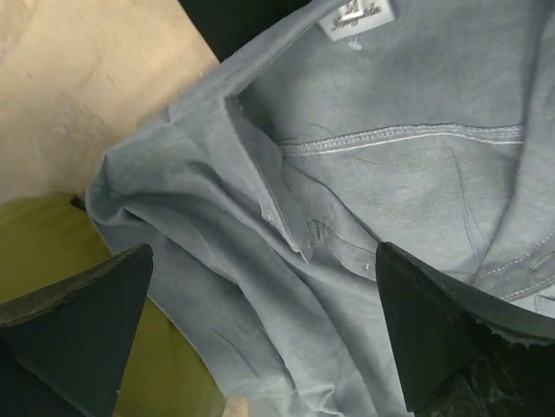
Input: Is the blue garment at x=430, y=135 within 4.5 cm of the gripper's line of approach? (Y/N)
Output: N
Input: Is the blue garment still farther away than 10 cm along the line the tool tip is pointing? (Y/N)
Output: N
